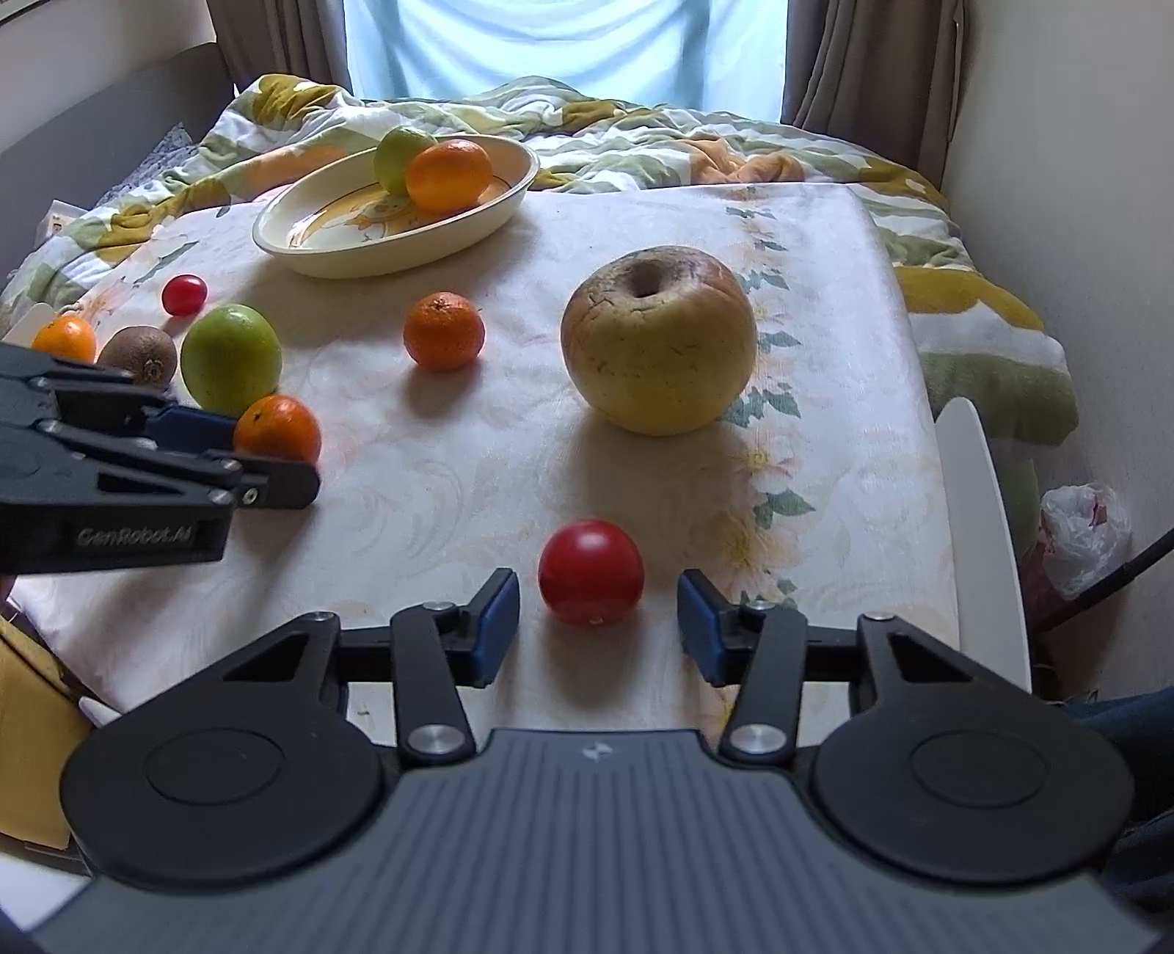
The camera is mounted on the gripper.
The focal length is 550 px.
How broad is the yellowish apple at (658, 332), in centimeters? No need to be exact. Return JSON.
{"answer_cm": 6}
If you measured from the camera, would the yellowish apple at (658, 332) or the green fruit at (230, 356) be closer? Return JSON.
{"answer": "yellowish apple"}
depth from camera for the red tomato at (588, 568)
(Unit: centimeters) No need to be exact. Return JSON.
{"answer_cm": 13}
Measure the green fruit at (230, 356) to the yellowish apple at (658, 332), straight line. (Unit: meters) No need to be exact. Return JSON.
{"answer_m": 0.18}
